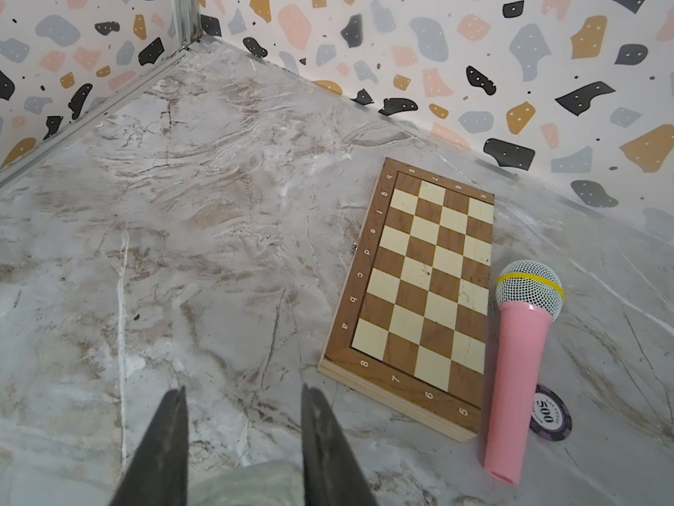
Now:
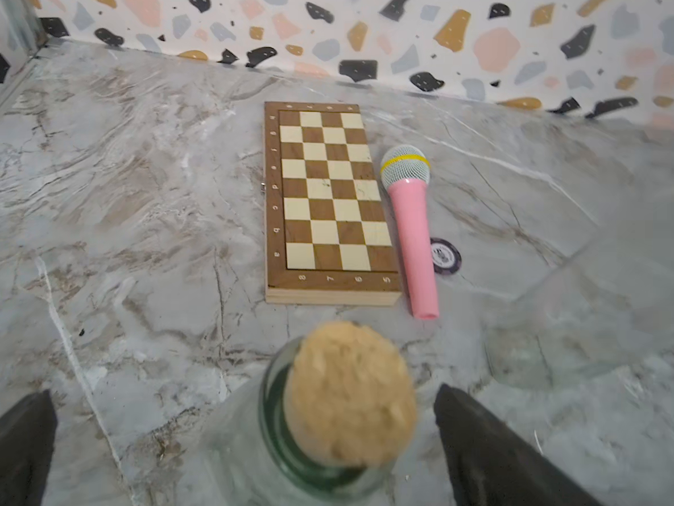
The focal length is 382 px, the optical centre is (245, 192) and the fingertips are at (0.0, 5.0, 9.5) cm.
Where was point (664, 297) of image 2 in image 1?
out of view
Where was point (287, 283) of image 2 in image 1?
[345, 362]
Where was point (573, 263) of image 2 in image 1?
out of view
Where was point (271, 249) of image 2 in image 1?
[340, 317]
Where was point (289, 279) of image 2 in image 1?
[349, 359]
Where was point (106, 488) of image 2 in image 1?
[105, 478]
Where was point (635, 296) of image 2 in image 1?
out of view
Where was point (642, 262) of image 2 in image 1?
out of view
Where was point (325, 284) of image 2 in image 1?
[387, 383]
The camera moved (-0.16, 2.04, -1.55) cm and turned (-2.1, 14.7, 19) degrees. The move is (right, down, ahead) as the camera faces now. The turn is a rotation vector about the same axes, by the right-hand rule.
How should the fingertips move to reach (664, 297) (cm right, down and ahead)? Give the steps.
Match in image 1: out of view, so can't triangulate
Depth by eye: about 20.7 cm
Right of the camera: about 22.8 cm
Down from the camera: about 5.3 cm
From the fingertips = (right, down, depth) - fingertips = (22.8, 5.3, 20.7) - (0.0, 5.0, 9.5) = (22.8, 0.3, 11.2) cm
Would closing now pinch that exact spot? no
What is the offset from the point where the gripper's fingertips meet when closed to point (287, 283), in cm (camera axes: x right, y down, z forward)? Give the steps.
Match in image 1: (345, 362)
Lens distortion: small, but non-square pixels can throw off triangulation
Depth by eye: about 34.3 cm
Right of the camera: about 3.7 cm
Down from the camera: about 7.6 cm
From the fingertips = (right, down, depth) - fingertips = (3.7, 7.6, 34.3) - (0.0, 5.0, 9.5) = (3.7, 2.6, 24.8) cm
Would closing now pinch that exact spot? no
